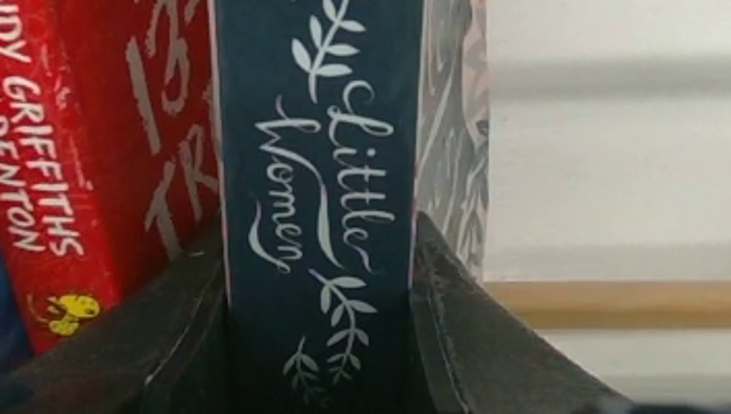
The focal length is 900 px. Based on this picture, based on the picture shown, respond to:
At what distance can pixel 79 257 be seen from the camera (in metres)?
0.113

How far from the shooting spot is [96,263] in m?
0.113

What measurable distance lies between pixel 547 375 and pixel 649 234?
262mm

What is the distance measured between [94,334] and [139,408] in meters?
0.025

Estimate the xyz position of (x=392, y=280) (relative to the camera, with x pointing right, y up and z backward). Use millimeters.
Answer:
(3, -8, -105)

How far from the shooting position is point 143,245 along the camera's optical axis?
0.395 ft

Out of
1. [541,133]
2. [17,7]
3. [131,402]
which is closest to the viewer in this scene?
[131,402]

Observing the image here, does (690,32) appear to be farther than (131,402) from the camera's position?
Yes

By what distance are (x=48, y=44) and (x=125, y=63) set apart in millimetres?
14

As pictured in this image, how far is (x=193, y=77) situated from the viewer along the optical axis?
5.03 inches

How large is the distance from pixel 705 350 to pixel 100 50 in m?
0.272

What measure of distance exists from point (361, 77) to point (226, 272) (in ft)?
0.102

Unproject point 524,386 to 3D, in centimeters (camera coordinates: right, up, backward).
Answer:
(1.4, -1.5, -7.9)

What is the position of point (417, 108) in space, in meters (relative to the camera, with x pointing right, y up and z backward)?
(0.005, 0.011, -0.095)

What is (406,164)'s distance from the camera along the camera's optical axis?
98 mm

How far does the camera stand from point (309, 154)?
0.318 feet

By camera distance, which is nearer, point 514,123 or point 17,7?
point 17,7

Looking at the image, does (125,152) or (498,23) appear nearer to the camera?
(125,152)

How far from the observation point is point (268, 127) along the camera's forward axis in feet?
0.312

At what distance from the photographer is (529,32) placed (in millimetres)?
345

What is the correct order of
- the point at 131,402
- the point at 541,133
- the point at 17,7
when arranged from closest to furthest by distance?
1. the point at 131,402
2. the point at 17,7
3. the point at 541,133

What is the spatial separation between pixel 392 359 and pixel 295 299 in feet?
0.048

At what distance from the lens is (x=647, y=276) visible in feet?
1.071
